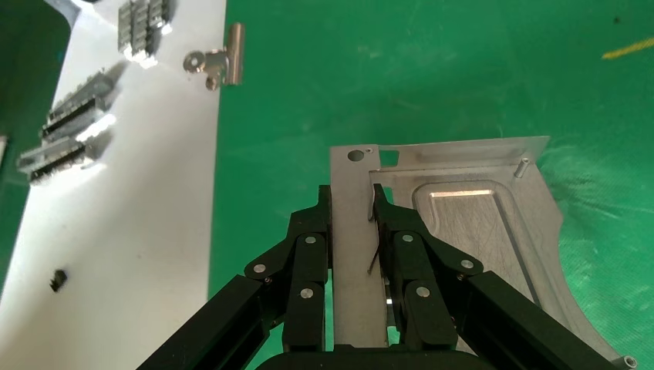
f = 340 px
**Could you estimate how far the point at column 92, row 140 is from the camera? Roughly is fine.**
From the viewpoint of this photo, the point at column 92, row 140 is 56 centimetres away.

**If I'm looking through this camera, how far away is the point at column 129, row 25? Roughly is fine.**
The camera sees the point at column 129, row 25 at a depth of 59 centimetres.

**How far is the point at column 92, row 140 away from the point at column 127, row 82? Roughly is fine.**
The distance of the point at column 92, row 140 from the point at column 127, row 82 is about 12 centimetres.

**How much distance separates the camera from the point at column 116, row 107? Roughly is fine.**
The photo places the point at column 116, row 107 at a depth of 57 centimetres.

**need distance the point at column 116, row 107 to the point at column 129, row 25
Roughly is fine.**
The point at column 129, row 25 lies at a distance from the point at column 116, row 107 of about 16 centimetres.

